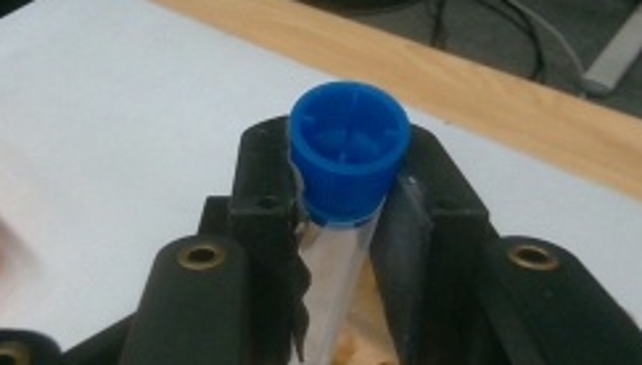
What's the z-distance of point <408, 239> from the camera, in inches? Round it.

3 in

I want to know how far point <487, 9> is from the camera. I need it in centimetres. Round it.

165 cm

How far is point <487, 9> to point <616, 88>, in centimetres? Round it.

44 cm

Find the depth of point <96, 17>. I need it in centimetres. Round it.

49 cm

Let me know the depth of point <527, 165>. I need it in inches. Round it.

14 in

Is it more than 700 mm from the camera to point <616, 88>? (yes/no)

yes

